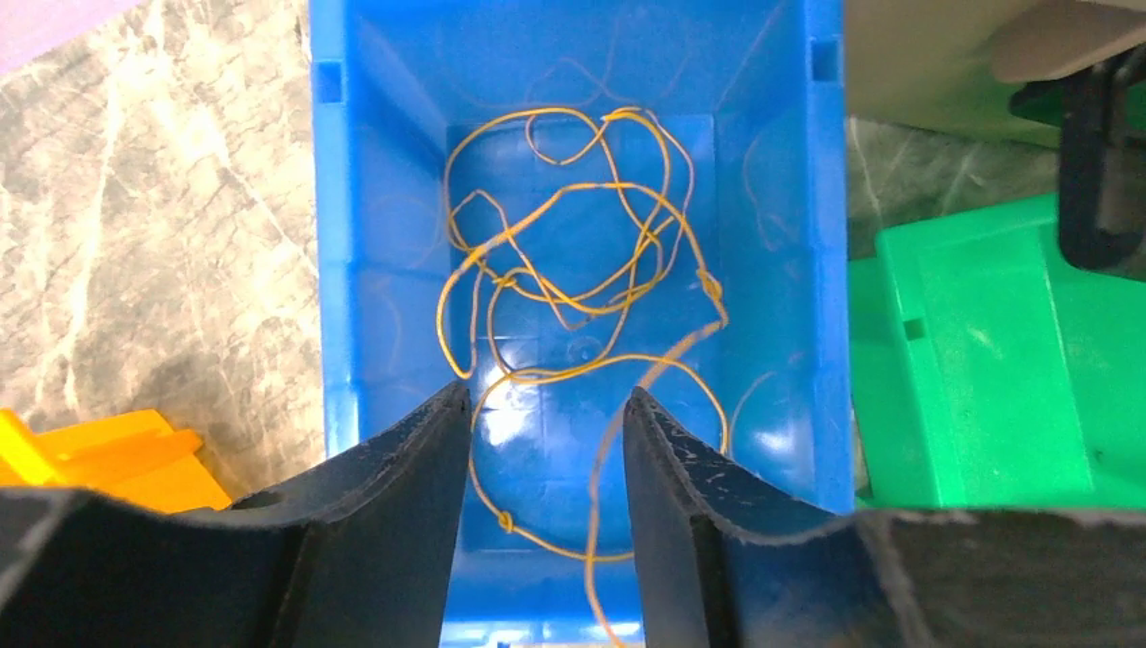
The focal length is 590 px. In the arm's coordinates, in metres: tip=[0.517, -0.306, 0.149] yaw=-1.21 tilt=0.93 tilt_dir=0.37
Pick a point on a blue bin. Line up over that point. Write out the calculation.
Blue bin: at (427, 64)
Where the gripper would land: (562, 375)
Gap right in the picture ≈ -0.049 m
Gap up in the picture ≈ 0.115 m
Picture right, in the arm's axes = (cos(yaw), sin(yaw)) = (cos(-1.21), sin(-1.21)) = (0.353, -0.936)
Picture up, in the arm's axes = (-sin(yaw), cos(yaw)) = (0.936, 0.353)
Move = gap right * picture right + gap up * picture up = -0.049 * (0.353, -0.936) + 0.115 * (0.936, 0.353) = (0.090, 0.086) m
New position = tip + move = (0.517, -0.306) + (0.090, 0.086) = (0.607, -0.220) m
Distance to move = sqrt(0.090^2 + 0.086^2) = 0.124 m
Already lined up (within 0.02 m)? 0.124 >= 0.02, so no
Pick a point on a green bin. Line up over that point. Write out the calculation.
Green bin: at (1000, 334)
Where the gripper would land: (562, 375)
Gap right in the picture ≈ 0.203 m
Gap up in the picture ≈ 0.022 m
Picture right, in the arm's axes = (cos(yaw), sin(yaw)) = (cos(-1.21), sin(-1.21)) = (0.353, -0.936)
Picture up, in the arm's axes = (-sin(yaw), cos(yaw)) = (0.936, 0.353)
Move = gap right * picture right + gap up * picture up = 0.203 * (0.353, -0.936) + 0.022 * (0.936, 0.353) = (0.092, -0.182) m
New position = tip + move = (0.517, -0.306) + (0.092, -0.182) = (0.609, -0.488) m
Distance to move = sqrt(0.092^2 + (-0.182)^2) = 0.204 m
Already lined up (within 0.02 m)? 0.204 >= 0.02, so no
